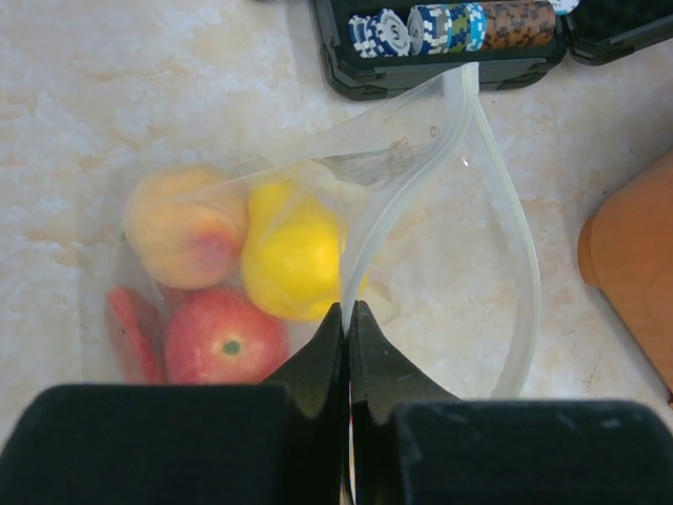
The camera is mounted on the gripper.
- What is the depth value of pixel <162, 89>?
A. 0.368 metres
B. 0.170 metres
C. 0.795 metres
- A. 0.368 metres
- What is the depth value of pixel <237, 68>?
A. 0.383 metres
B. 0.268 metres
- A. 0.383 metres
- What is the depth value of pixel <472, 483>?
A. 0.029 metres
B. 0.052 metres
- A. 0.029 metres
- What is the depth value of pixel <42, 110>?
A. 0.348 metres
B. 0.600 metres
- A. 0.348 metres
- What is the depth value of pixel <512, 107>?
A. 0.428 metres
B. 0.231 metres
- A. 0.428 metres
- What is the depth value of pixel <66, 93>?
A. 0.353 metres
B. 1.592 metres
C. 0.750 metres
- A. 0.353 metres
